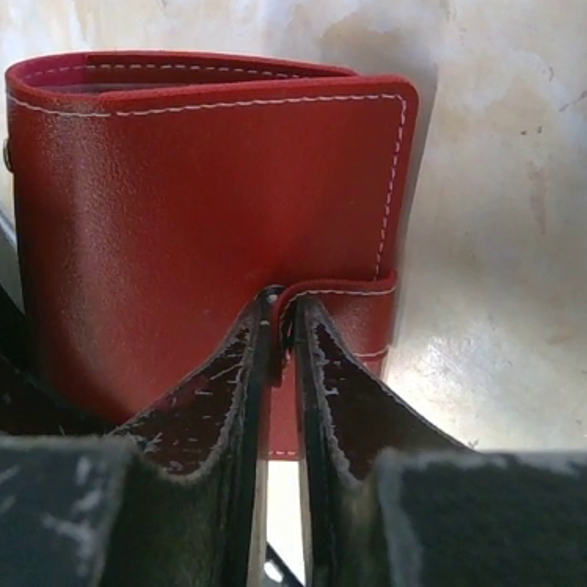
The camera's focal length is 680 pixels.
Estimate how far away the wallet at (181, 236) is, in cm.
13.7
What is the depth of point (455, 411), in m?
0.150
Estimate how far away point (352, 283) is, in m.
0.143
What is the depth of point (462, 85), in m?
0.125
